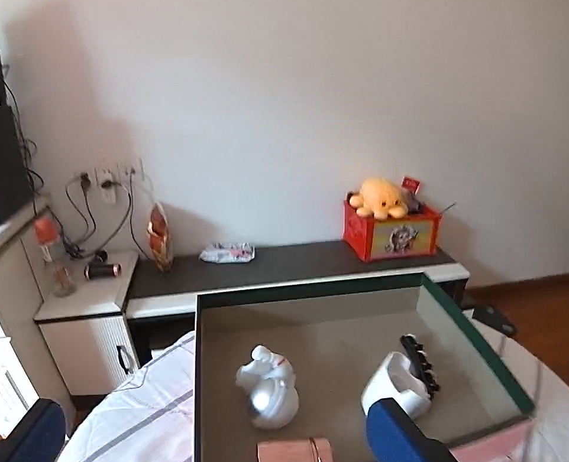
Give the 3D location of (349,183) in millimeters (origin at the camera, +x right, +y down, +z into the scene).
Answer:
(256, -190, 1413)

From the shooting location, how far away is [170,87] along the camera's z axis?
1.15 metres

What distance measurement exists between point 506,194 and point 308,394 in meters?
1.74

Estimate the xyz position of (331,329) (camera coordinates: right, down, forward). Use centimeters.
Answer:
(5.8, 11.4, 41.9)

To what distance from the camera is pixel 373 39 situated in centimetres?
124.2

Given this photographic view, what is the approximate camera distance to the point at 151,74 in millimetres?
1114

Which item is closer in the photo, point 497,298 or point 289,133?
point 289,133

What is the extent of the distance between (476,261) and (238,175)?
1.27 meters

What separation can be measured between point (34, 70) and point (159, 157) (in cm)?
59.1

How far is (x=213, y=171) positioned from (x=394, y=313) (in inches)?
38.40

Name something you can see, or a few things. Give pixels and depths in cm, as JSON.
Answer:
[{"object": "dark-rimmed tray", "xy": [482, 342], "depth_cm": 31.6}, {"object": "rose-gold tin", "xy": [295, 456], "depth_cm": 21.3}]

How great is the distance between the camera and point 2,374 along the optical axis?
773mm

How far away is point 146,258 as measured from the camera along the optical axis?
51.90 inches

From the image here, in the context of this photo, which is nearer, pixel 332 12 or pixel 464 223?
pixel 332 12

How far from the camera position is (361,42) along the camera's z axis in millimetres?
1236

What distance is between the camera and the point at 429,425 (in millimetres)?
282

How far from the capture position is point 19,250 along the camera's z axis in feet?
2.88

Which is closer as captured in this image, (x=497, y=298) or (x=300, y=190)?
(x=300, y=190)
